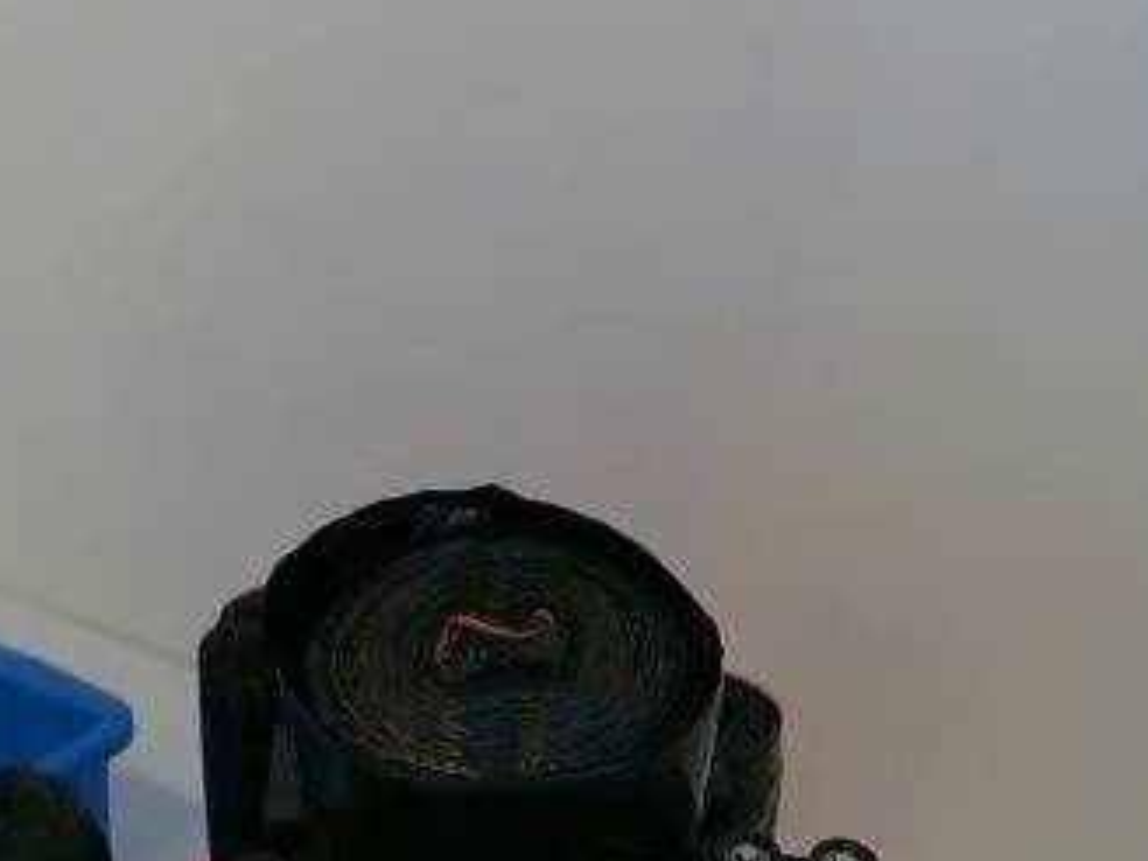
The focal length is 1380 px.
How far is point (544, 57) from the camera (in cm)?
42.9
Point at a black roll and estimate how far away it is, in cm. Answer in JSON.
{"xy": [502, 680], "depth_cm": 13.5}
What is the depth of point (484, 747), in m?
0.127
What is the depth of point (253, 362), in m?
0.528
